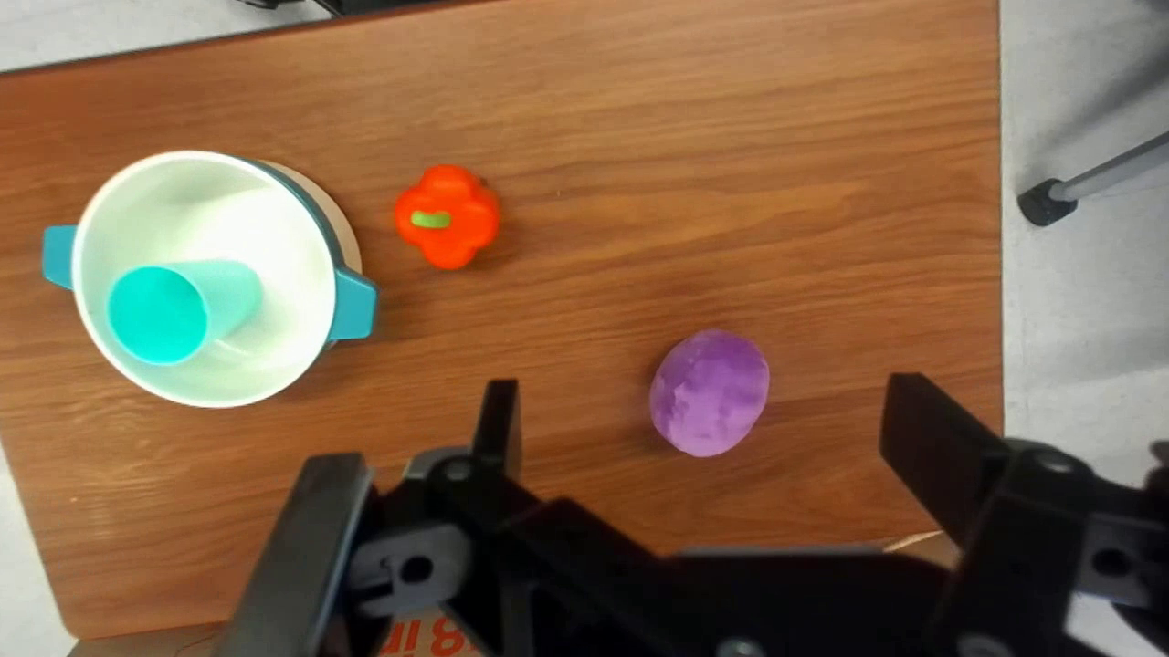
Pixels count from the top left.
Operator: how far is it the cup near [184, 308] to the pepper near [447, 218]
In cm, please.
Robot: 13.2cm.
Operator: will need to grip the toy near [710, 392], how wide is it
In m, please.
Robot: 0.059m.
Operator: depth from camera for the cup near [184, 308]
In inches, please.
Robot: 12.5in.
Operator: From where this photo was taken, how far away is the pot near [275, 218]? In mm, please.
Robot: 368mm.
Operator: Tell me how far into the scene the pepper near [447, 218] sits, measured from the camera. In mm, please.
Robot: 315mm.
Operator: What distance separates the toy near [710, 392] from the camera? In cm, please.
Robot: 34.9cm.
